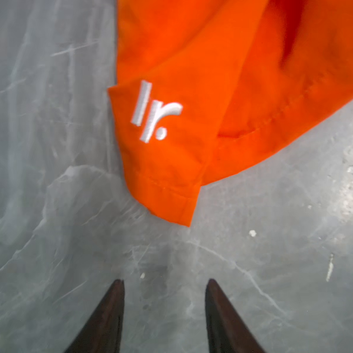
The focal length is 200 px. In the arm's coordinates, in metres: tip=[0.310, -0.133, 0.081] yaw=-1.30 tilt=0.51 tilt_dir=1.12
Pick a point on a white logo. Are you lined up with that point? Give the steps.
White logo: at (154, 112)
Going straight down, the gripper lands at: (196, 235)
Error right in the image ≈ -0.019 m
Error up in the image ≈ 0.084 m
Image right, in the arm's axes = (cos(yaw), sin(yaw)) = (cos(-1.30), sin(-1.30)) = (0.267, -0.964)
Image up, in the arm's axes = (-sin(yaw), cos(yaw)) = (0.964, 0.267)
Move = error right × image right + error up × image up = -0.019 × (0.267, -0.964) + 0.084 × (0.964, 0.267) = (0.076, 0.041) m
Goal = tip + move = (0.310, -0.133) + (0.076, 0.041) = (0.386, -0.092) m
Length of the move = √(0.076² + 0.041²) = 0.086 m
Lined up (within 0.02 m)? 0.086 ≥ 0.02, so no
